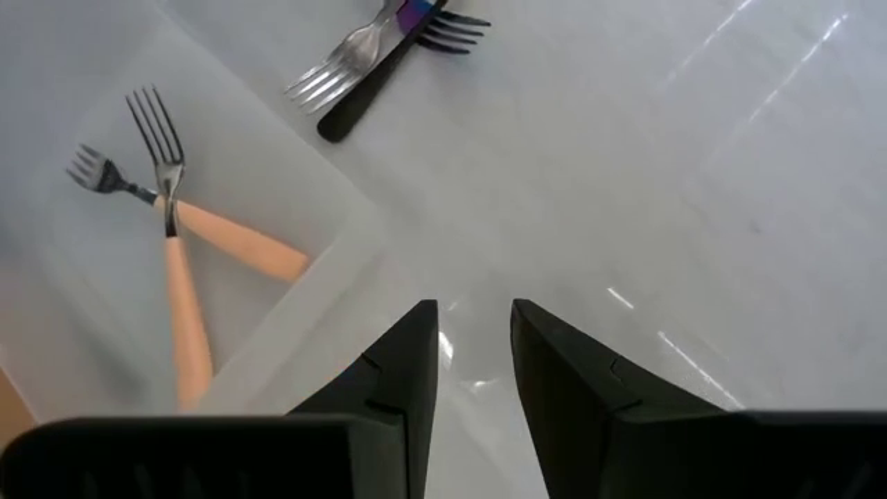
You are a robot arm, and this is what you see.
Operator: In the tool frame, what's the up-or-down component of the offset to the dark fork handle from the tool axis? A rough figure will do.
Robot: 37 mm up
